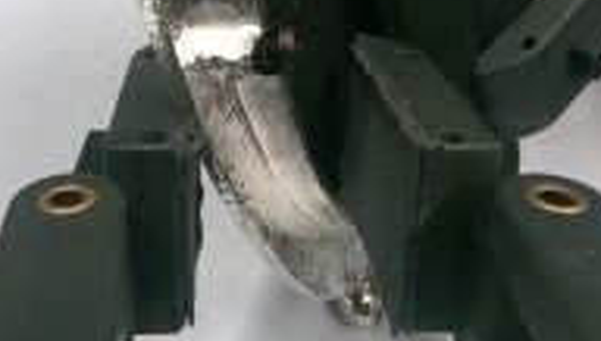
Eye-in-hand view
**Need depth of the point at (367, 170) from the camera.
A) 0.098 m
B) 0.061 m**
A

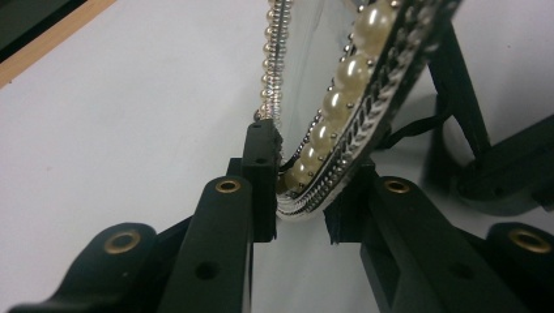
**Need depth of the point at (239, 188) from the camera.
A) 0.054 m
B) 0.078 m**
B

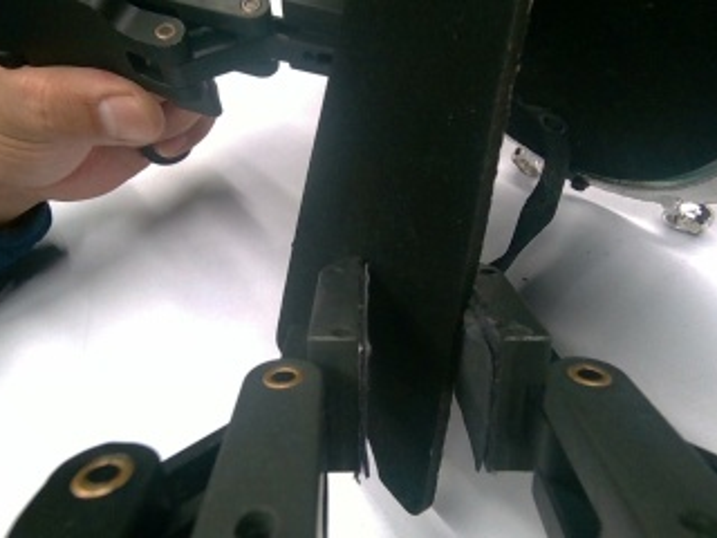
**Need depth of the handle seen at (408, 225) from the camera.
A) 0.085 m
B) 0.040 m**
A

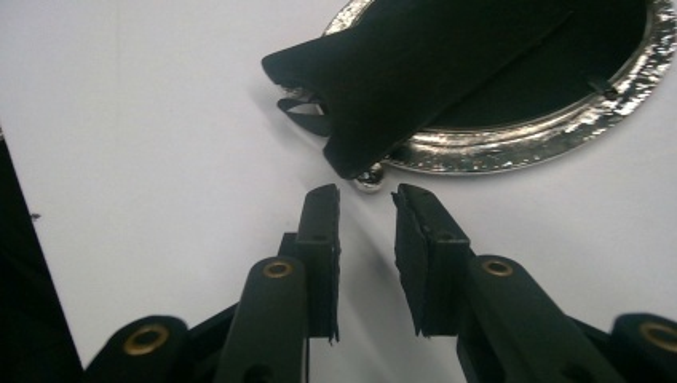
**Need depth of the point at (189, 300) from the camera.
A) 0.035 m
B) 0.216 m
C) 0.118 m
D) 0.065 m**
C

